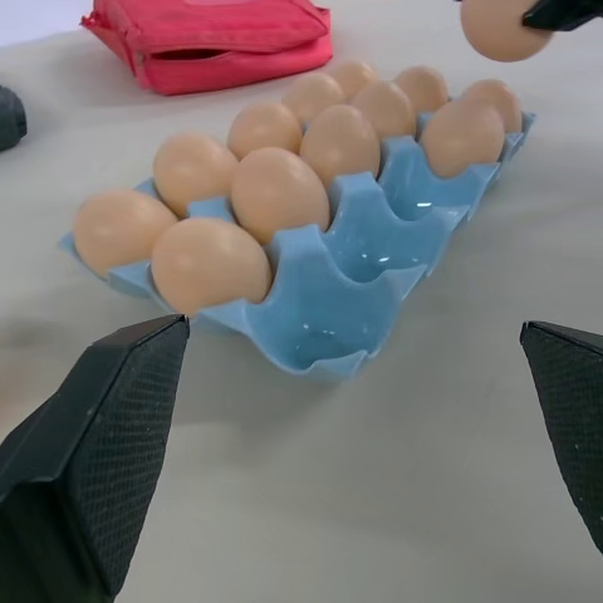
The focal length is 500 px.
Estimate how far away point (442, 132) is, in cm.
23.9
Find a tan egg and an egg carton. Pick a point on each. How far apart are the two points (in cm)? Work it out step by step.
Tan egg: pixel (118, 225), depth ≈ 18.3 cm
Egg carton: pixel (344, 279), depth ≈ 18.0 cm
Difference across the image ≈ 8.6 cm
Depth difference = 18.3 − 18.0 = 0.3 cm
Distance = √(difference across the image² + depth difference²) = √(8.6² + 0.3²) = 8.6 cm
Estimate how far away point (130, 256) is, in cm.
18.4
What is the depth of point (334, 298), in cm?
18.0
